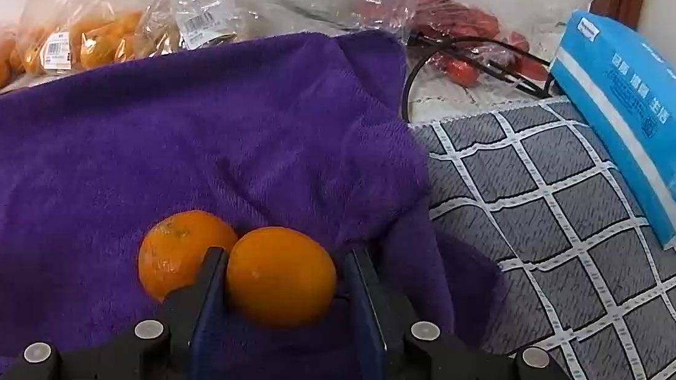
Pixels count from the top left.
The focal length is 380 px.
1. In this image, which is closer: the orange located at (281,281) or the towel?
orange
2. Any idea how wide the orange located at (281,281) is (cm)?
3.2
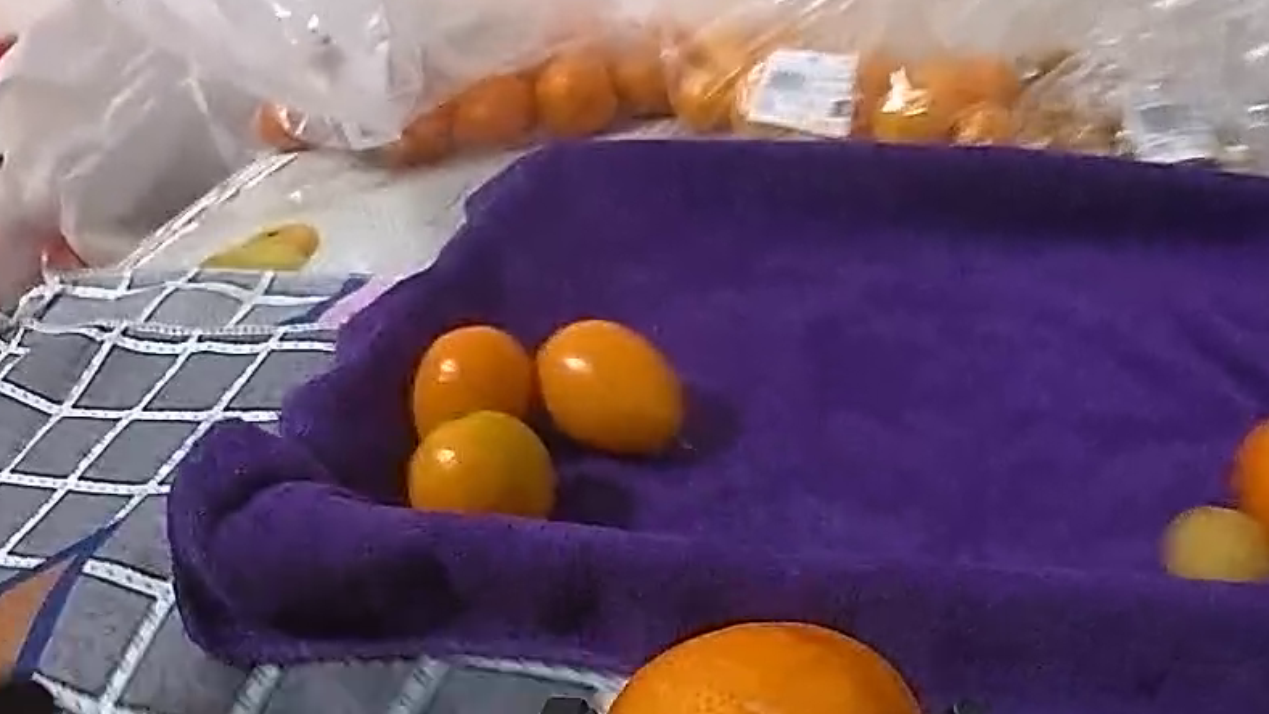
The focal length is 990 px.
3. In this image, which is closer: the small fruit located at (608,386) or the yellow-green fruit located at (1216,537)?
yellow-green fruit
4. Any idea how wide the small fruit located at (608,386) is (cm)?
3.5
